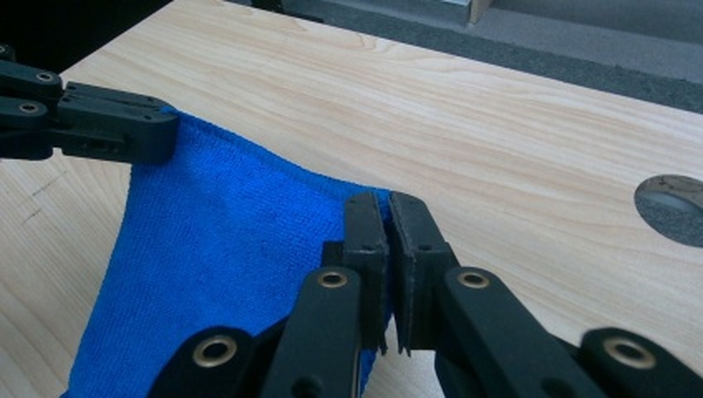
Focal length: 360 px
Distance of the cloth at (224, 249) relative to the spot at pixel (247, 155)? ~0.039 metres
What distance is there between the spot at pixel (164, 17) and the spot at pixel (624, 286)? Best guess: 0.514 metres.
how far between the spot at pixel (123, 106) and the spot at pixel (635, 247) About 0.259 metres, straight-line.
